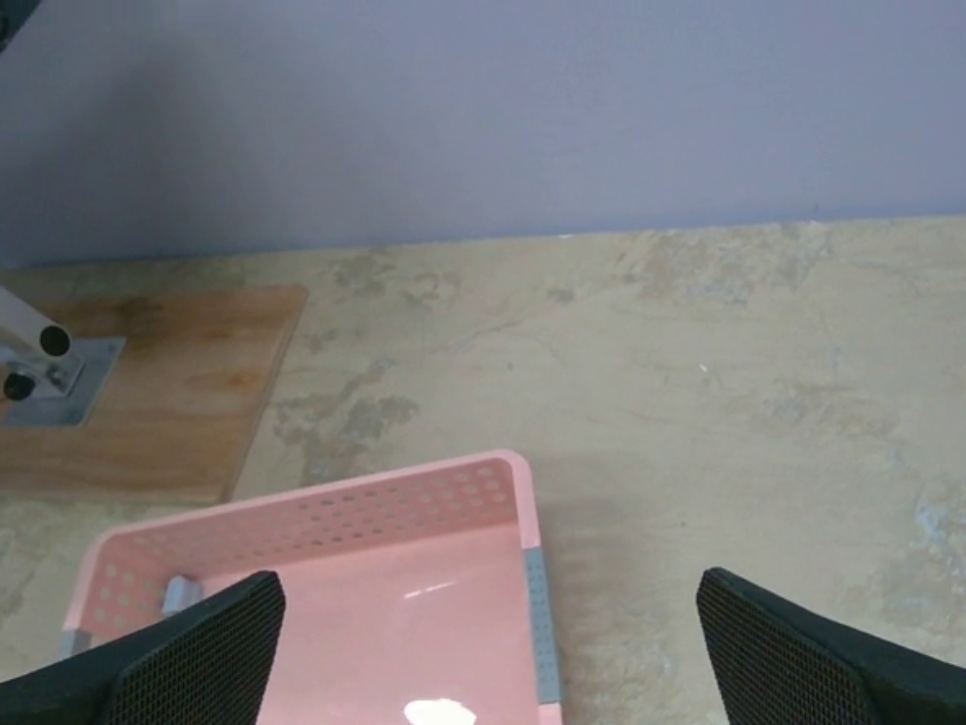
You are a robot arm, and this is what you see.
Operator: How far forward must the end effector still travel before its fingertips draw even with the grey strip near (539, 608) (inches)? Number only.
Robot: 4.4
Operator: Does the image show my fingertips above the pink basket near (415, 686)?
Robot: yes
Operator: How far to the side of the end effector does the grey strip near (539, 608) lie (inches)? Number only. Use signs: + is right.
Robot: 0.9
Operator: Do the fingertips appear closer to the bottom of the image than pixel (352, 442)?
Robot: yes
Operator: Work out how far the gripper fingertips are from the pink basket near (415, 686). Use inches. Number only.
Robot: 12.9
